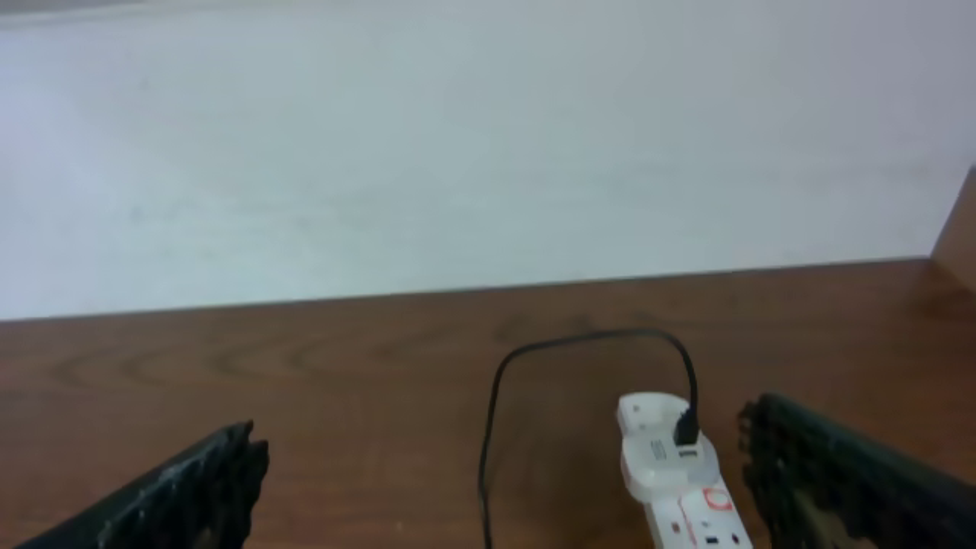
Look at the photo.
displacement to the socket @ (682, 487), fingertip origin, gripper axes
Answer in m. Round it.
0.15 right, 0.23 down, 0.20 forward

